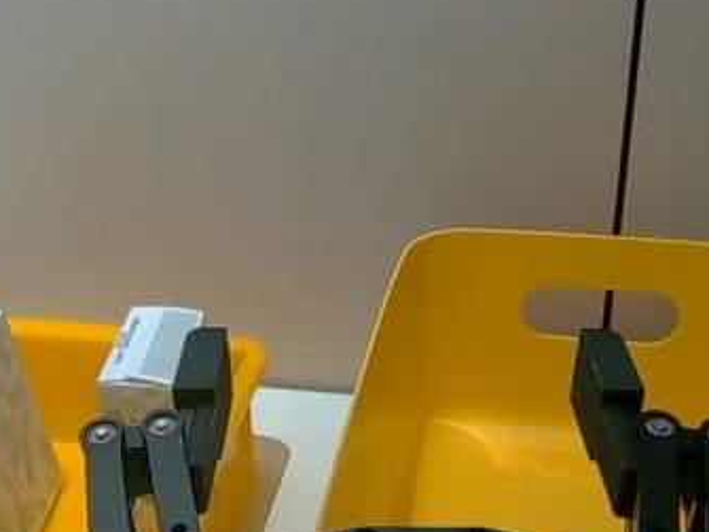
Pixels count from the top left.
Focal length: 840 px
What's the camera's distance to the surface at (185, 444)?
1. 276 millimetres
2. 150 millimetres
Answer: 2. 150 millimetres
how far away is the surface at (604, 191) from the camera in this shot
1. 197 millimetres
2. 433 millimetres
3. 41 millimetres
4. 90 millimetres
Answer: 2. 433 millimetres
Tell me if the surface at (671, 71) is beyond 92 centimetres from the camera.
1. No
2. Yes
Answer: 1. No
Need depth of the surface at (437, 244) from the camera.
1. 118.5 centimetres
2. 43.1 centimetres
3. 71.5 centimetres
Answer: 2. 43.1 centimetres
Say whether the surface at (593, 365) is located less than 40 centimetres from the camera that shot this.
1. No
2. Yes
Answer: 2. Yes
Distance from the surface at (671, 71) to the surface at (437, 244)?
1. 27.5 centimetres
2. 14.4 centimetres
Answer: 2. 14.4 centimetres
